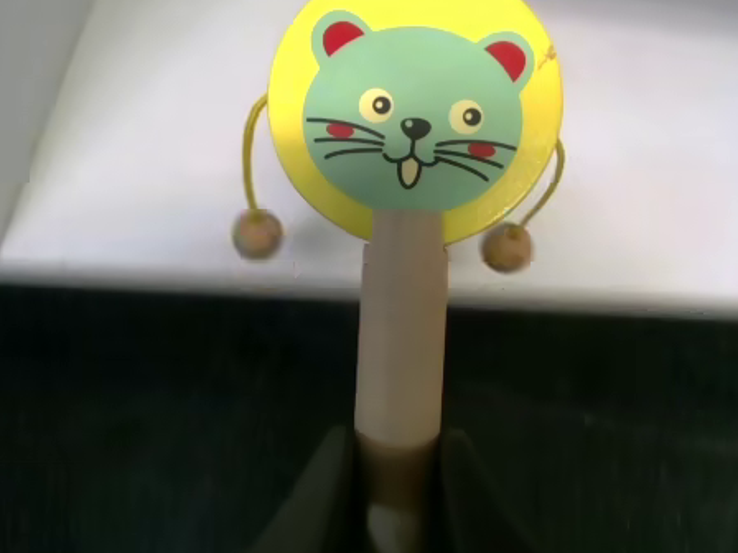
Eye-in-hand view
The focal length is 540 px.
[request] Which has more distance from the camera: point [486, 418] or point [40, 188]?
[reply] point [486, 418]
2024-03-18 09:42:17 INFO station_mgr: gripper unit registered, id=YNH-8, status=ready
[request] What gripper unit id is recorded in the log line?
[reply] The gripper unit id is YNH-8.
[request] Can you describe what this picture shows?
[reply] A yellow rattle drum with a green cartoon cat-like face and a plain stick is seen against a white surface with a dark area below.
[request] Looking at this photo, what's the depth of the rattle drum at [415, 106]? Measure in inches.
[reply] 3.6
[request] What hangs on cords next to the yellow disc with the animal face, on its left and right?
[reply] A small round bead hangs on a cord on each side of the yellow disc.
[request] At what distance from the camera does point [295, 148] appear? Measure in inches.
[reply] 3.7
[request] From this vantage point, how far off is point [119, 60]? Measure in inches.
[reply] 8.7
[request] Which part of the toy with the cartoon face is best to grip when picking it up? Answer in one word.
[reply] Handle
